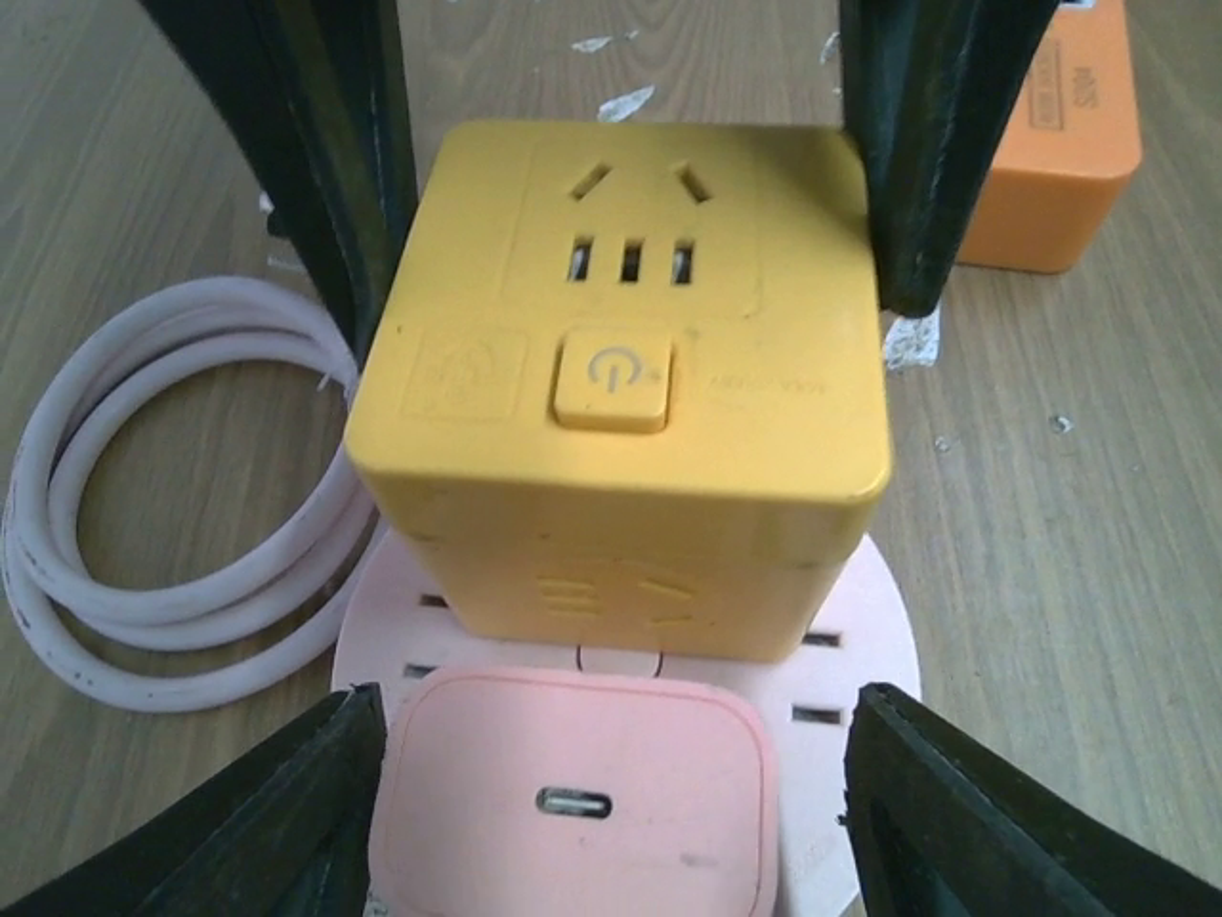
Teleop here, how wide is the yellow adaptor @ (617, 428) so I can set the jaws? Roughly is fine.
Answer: About 2 in
